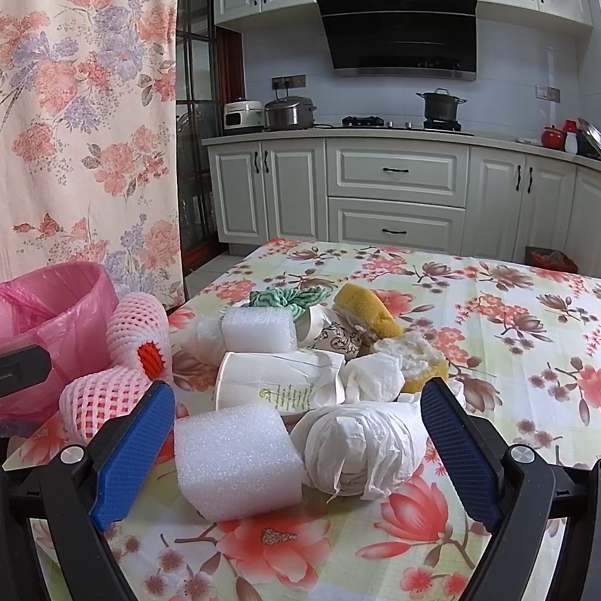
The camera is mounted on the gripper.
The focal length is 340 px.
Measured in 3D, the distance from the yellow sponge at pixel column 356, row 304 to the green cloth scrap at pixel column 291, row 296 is 6.0 centimeters.
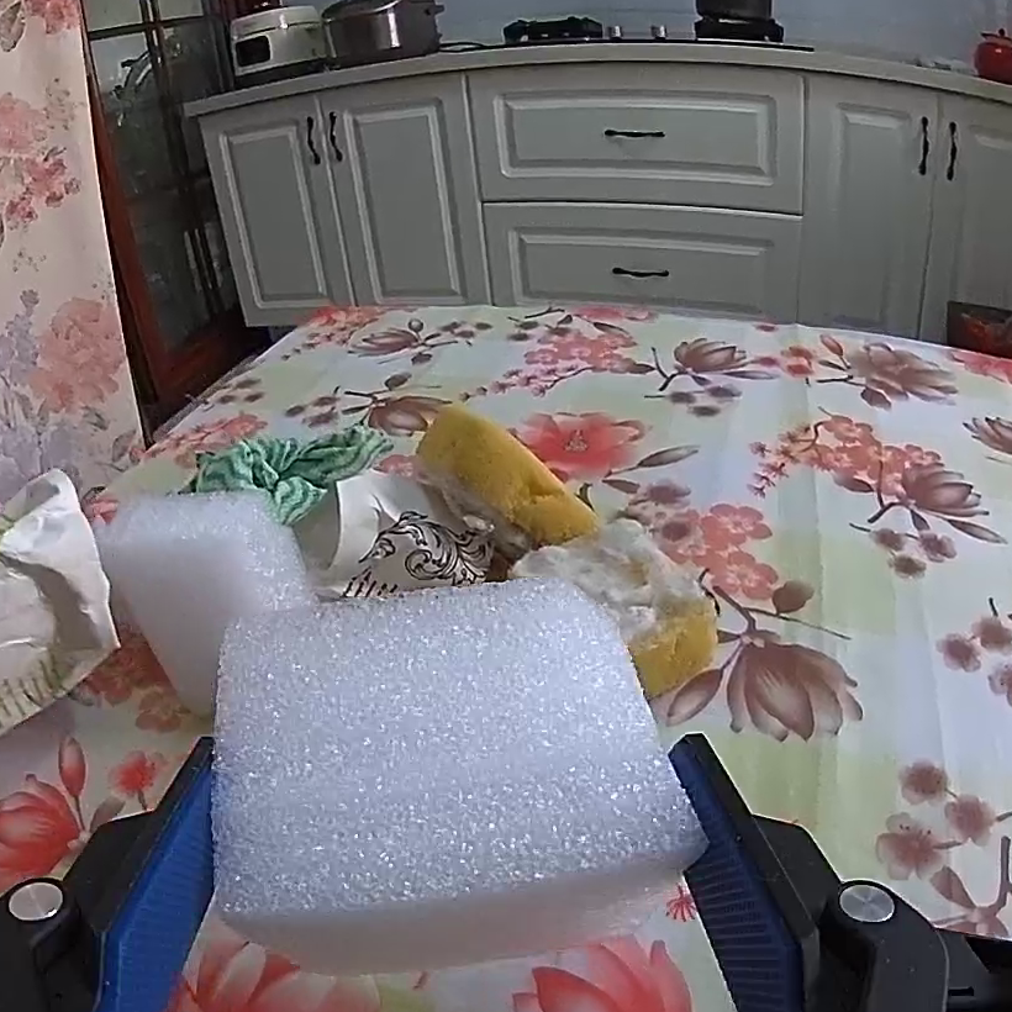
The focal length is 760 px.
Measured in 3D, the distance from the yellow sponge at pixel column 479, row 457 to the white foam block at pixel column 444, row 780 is 17.9 centimeters.
